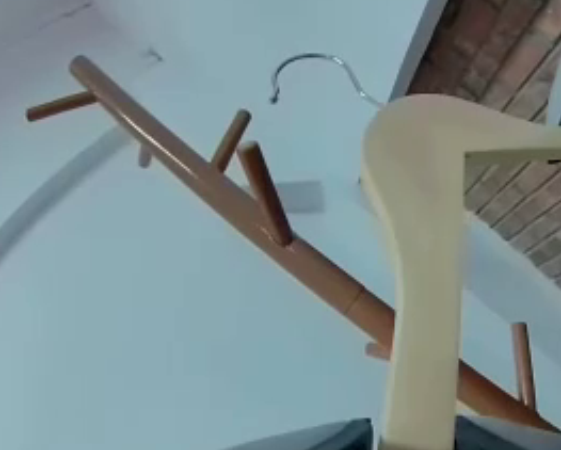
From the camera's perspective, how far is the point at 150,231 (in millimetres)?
931

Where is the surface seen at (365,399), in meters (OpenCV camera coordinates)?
(0.182, 0.419, 0.682)

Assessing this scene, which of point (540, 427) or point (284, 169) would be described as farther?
point (284, 169)

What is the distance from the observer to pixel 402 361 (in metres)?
0.093

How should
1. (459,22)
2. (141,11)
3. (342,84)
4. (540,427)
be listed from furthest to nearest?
(141,11) > (342,84) > (459,22) > (540,427)

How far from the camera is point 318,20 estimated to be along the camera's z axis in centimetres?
57.2

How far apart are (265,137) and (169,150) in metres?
0.564

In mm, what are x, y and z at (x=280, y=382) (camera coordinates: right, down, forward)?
(-16, 369, 724)

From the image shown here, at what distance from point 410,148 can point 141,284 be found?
859mm

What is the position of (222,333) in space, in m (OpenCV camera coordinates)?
(-0.149, 0.259, 0.789)

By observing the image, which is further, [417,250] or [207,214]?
[207,214]

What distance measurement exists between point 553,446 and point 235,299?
2.646 feet

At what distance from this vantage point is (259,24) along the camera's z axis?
2.299ft

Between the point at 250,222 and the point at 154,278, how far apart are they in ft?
2.171

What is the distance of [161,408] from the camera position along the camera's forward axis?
2.355 ft

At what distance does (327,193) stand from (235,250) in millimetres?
287

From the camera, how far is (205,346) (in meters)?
0.777

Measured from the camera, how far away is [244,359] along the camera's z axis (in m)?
0.756

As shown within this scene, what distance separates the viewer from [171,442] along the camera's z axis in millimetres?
682

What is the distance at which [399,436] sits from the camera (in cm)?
8.3

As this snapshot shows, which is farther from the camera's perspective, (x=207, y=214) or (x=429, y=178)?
(x=207, y=214)

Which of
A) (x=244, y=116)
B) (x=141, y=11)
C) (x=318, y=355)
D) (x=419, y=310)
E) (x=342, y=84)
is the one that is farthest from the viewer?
(x=141, y=11)

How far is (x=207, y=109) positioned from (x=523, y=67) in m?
0.864
